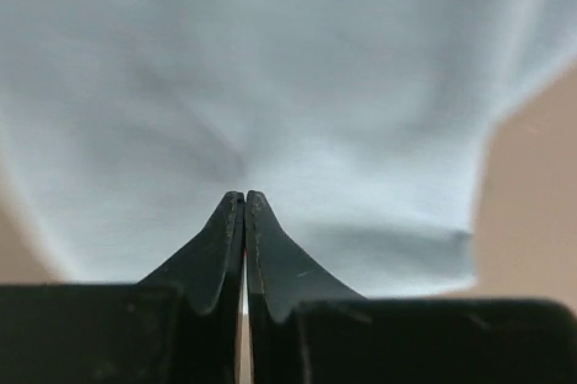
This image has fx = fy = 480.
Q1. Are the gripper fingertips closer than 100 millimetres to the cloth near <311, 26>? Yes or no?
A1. Yes.

